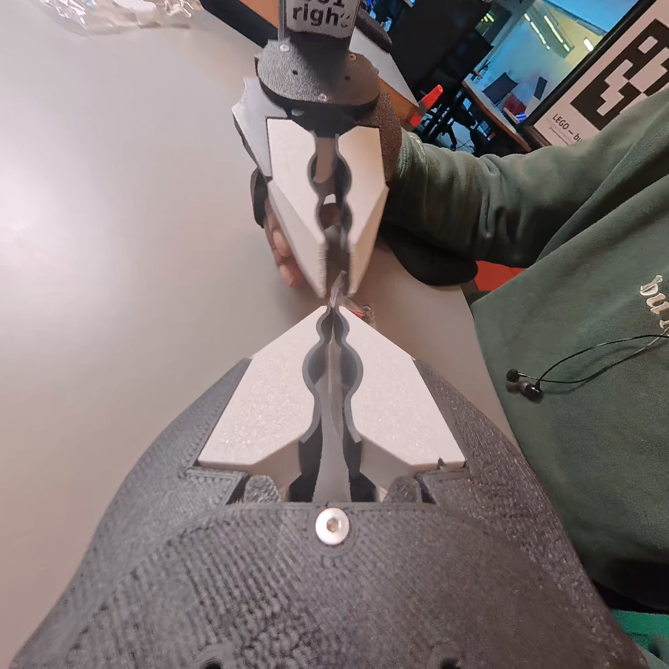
So which is further, the point at (202, 30) or the point at (354, 225)? Return JSON.
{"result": "point at (202, 30)"}
So which is further, the point at (6, 337) or the point at (484, 235)? Return JSON.
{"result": "point at (484, 235)"}
So which is further, the point at (545, 233) or the point at (617, 301)? Return JSON.
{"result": "point at (545, 233)"}
Tell me the distance between the camera and the point at (390, 220). I need it in cm. Return JSON.
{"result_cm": 36}
dist the point at (617, 301) to the point at (390, 220)? I need it in cm. Return JSON.
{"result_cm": 24}
